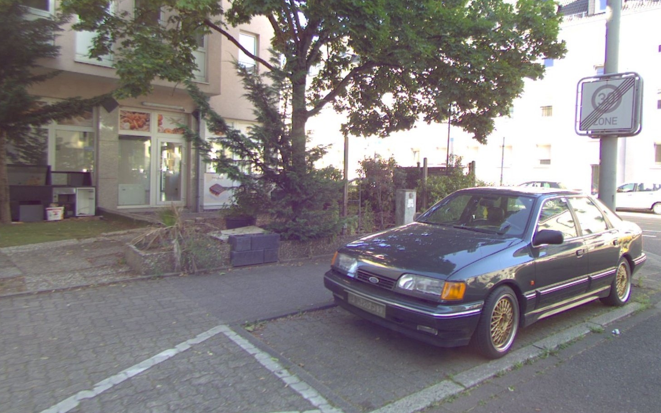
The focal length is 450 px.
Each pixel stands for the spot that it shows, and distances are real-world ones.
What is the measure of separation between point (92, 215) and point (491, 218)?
10.5 metres

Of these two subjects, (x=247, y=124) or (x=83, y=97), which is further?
(x=83, y=97)

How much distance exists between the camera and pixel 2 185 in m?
9.90

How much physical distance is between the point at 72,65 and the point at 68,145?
672 cm

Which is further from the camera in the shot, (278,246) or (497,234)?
(278,246)

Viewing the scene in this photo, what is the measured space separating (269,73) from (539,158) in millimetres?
27480

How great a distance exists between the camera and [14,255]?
6.76 m

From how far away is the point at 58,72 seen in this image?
11.8 m

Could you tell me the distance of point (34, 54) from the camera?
8.98 m

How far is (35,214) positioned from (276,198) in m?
7.51

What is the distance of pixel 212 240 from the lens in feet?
21.5

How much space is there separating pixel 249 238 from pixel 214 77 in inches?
353

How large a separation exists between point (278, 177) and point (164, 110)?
28.5 feet

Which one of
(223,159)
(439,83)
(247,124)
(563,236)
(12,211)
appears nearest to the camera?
(563,236)

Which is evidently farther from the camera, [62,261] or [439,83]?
[439,83]

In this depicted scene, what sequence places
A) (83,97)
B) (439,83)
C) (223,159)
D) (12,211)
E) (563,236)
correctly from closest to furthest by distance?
1. (563,236)
2. (223,159)
3. (439,83)
4. (12,211)
5. (83,97)

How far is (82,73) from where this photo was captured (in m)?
11.8

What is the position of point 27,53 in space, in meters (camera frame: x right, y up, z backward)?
(-6.92, 3.37, -10.18)

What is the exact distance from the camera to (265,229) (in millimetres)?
7063

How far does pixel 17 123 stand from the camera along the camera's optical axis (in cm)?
962

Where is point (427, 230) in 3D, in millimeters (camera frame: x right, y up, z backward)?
(974, -233, -4557)

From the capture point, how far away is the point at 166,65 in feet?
22.2

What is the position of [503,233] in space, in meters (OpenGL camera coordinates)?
(1.69, -0.25, -4.42)
